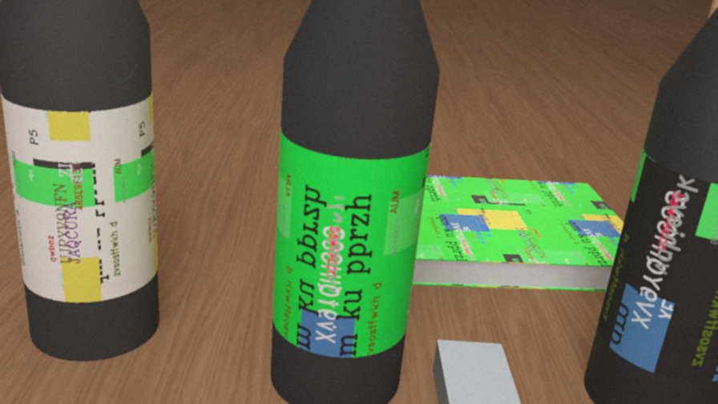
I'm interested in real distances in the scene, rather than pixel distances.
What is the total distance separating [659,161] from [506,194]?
28.6 cm

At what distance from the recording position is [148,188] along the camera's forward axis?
0.409m

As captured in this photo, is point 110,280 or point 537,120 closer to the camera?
point 110,280

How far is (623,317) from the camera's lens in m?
0.395

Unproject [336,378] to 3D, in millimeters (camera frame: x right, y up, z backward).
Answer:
(-12, -93, -383)

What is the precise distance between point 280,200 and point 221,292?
155 mm

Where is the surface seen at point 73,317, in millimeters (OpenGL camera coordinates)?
(-160, -64, -407)

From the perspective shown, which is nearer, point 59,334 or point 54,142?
point 54,142

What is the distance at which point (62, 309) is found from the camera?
40.5 centimetres

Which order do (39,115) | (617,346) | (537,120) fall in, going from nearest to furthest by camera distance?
(39,115) → (617,346) → (537,120)

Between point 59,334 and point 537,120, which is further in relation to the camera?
point 537,120

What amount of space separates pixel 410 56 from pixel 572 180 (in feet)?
1.562

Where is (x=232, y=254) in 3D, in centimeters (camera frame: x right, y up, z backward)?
(-9.6, -4.0, -55.0)

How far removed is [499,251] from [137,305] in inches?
10.43

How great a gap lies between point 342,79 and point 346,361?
14.9cm

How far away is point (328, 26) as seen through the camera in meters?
0.322

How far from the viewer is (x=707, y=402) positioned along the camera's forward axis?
392mm

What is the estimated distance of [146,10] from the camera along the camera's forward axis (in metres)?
1.419

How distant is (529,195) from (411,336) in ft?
0.771

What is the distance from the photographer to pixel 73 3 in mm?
346

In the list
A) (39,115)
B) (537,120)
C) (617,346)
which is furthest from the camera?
(537,120)

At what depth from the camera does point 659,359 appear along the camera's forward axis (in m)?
0.384

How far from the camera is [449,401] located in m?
0.380
